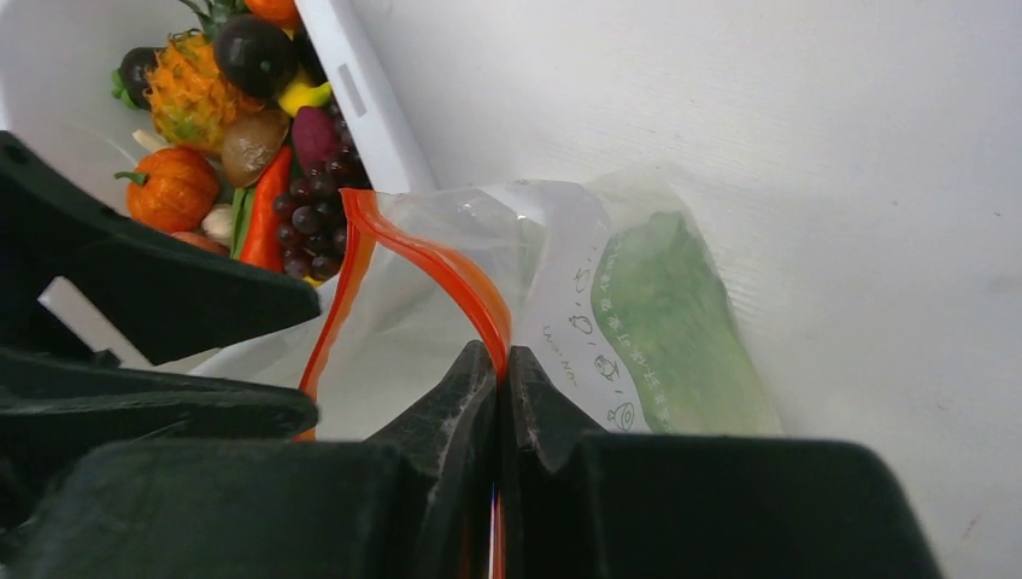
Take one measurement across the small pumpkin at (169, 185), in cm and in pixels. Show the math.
Physical size ~ 7.4 cm
Edge pixels: (156, 151), (186, 230)
Size in pixels = sqrt((186 - 156)**2 + (230 - 151)**2) = 85 px
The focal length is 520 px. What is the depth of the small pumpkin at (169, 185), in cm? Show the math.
Distance from the camera = focal length * physical size / size in pixels = 520 * 7.4 / 85 = 45.3 cm
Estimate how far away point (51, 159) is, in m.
0.454
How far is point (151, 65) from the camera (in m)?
0.499
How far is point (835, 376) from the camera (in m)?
0.326
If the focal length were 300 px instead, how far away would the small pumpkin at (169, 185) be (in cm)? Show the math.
Distance from the camera = focal length * physical size / size in pixels = 300 * 7.4 / 85 = 26.1 cm
